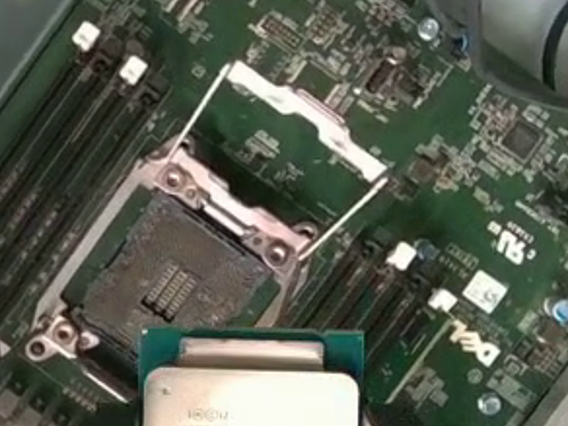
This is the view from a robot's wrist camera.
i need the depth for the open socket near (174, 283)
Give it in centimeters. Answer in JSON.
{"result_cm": 29}
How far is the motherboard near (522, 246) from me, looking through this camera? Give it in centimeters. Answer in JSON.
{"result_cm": 30}
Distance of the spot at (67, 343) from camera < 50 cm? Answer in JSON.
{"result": true}
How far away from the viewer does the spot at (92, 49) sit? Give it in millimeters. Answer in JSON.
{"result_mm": 266}
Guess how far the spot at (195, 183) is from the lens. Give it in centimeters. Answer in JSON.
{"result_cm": 28}
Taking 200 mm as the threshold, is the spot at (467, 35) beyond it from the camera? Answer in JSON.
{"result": true}
